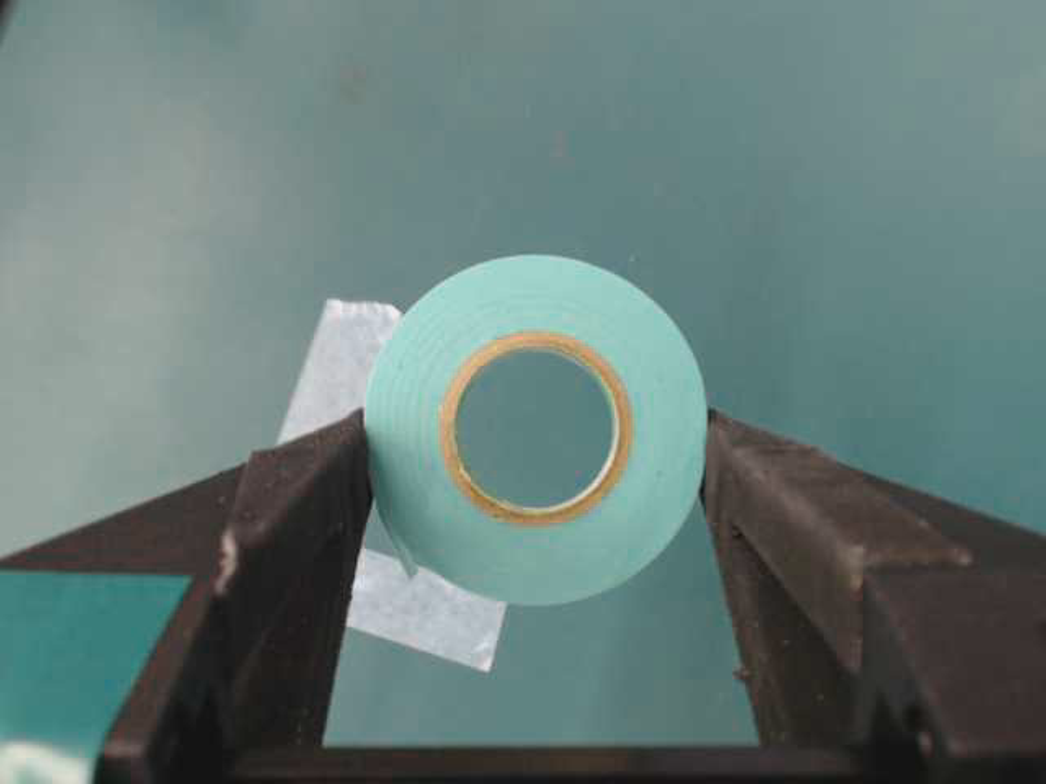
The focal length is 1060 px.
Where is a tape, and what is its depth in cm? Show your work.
Pixel: (567, 551)
Endpoints: (536, 255), (536, 603)
Span in the image = 603 − 255 = 348 px
True span ≈ 5.0 cm
Depth = focal length × true span ÷ span in the image = 1060 × 5.0 ÷ 348 = 15.2 cm
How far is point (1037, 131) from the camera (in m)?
0.253
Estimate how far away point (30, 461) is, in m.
0.250
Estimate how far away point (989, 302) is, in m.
0.249
